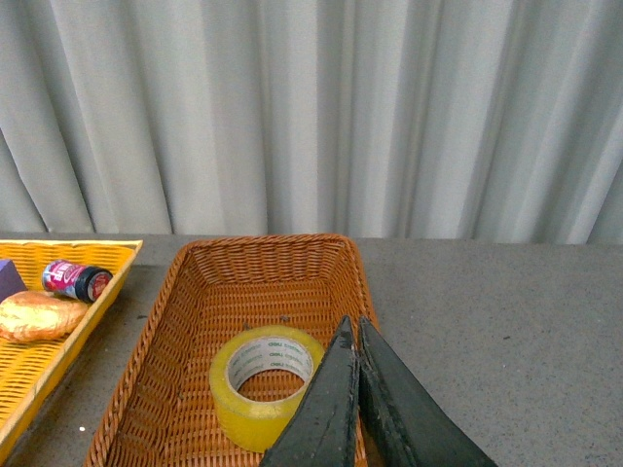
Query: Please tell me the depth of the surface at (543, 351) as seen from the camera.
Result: roughly 18.0 inches
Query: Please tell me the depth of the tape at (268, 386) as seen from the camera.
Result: roughly 15.8 inches
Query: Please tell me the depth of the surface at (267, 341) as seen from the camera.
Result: roughly 15.4 inches
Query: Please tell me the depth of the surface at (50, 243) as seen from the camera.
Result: roughly 21.6 inches
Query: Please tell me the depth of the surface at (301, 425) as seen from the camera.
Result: roughly 2.5 inches
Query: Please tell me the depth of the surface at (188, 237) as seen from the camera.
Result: roughly 27.1 inches
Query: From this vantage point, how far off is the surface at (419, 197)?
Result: roughly 26.9 inches
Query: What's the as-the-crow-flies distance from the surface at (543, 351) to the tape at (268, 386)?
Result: roughly 12.8 inches
